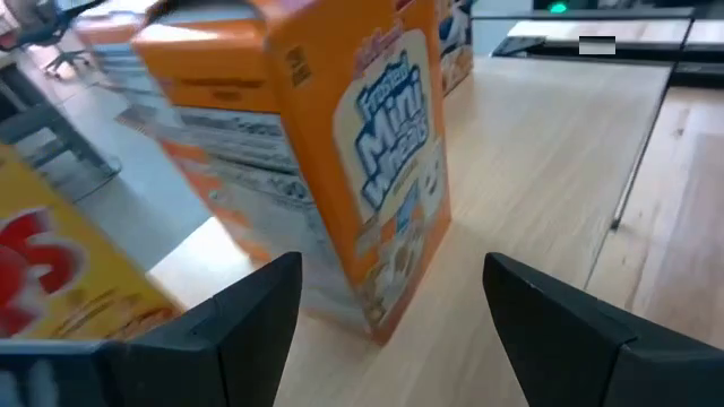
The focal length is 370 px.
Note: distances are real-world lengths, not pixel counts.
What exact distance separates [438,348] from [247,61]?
0.116 m

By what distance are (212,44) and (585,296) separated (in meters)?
0.094

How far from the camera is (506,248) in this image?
160 millimetres

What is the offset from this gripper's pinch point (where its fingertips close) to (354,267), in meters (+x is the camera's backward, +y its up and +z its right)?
(-0.003, 0.000, -0.013)

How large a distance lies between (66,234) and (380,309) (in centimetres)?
10.3

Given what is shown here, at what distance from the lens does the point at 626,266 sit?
294 mm

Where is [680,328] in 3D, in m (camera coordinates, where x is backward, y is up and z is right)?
(-0.253, -0.085, 0.220)

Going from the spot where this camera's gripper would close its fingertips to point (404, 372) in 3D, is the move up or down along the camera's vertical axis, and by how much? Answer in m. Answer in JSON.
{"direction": "down", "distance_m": 0.041}

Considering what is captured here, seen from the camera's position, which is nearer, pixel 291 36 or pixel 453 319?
pixel 291 36

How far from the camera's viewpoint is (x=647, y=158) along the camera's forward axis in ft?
1.205

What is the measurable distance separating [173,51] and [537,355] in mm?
107

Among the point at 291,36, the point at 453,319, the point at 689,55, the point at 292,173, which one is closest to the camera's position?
the point at 291,36

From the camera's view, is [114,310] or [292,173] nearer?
[292,173]

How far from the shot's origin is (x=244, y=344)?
0.223ft

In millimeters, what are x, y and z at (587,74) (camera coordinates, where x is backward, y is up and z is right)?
(-239, 87, 147)

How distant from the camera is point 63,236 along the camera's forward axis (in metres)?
0.111

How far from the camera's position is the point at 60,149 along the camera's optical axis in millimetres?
2499

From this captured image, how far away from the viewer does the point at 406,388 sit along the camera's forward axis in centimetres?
12.9

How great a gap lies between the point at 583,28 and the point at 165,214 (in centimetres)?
208.2

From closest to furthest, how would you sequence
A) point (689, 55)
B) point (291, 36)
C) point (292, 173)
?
point (291, 36)
point (292, 173)
point (689, 55)

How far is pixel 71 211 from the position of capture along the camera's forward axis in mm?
111

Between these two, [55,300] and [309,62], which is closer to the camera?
[309,62]

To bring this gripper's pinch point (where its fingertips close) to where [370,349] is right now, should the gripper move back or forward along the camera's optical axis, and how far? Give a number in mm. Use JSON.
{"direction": "forward", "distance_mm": 33}

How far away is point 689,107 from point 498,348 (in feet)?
1.461

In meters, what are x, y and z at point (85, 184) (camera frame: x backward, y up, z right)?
(-2.432, 0.147, -1.869)

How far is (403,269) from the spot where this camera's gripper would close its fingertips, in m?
0.028

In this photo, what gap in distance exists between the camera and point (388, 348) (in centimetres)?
14.1
